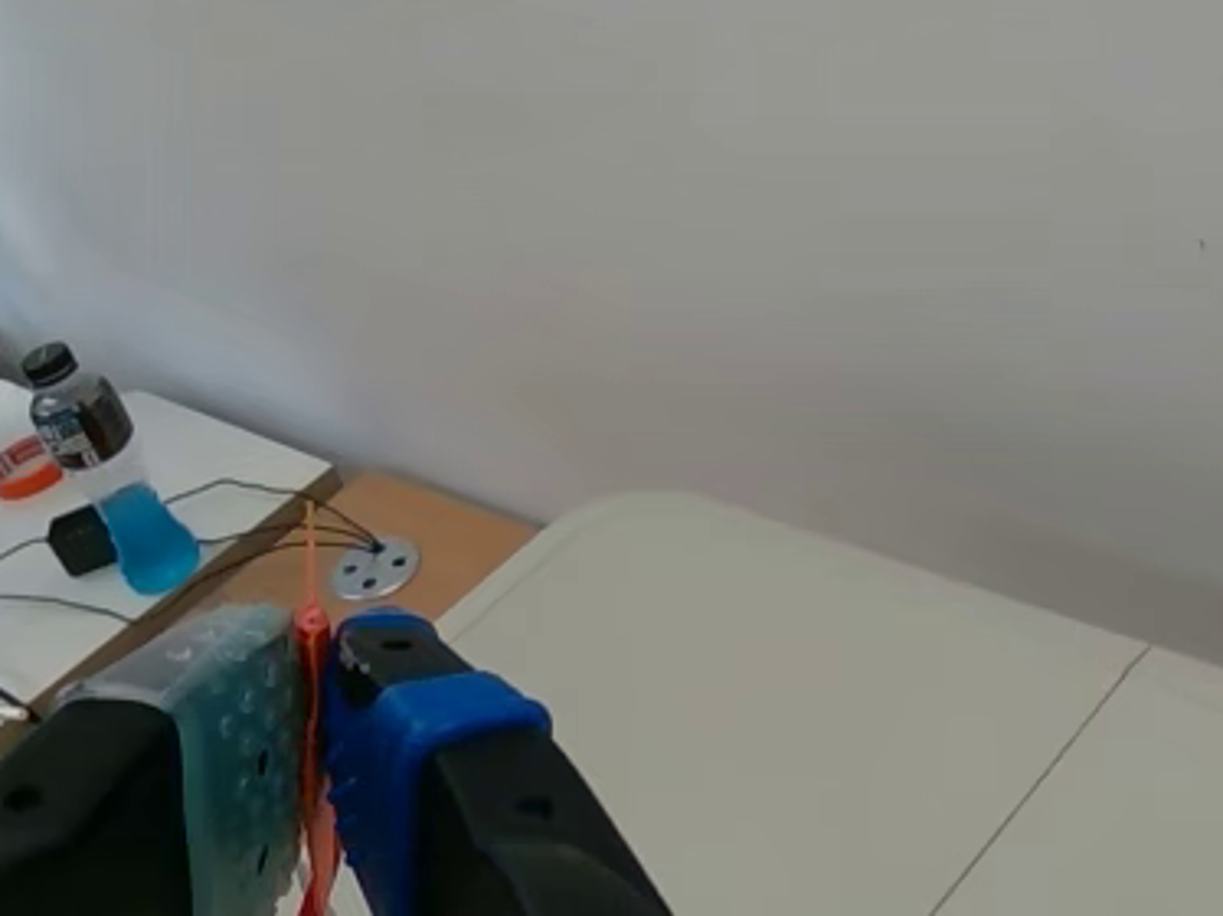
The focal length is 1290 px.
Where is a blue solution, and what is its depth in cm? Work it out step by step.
Position in the image: (155, 551)
Edge pixels: (125, 487), (174, 587)
Size in the image = √((174 − 125)² + (587 − 487)²) = 111 px
Actual size ≈ 9.3 cm
Depth = focal length × actual size ÷ size in the image = 1290 × 9.3 ÷ 111 = 108.1 cm
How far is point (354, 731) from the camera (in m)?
0.118
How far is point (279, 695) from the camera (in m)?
0.123
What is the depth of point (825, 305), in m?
0.675
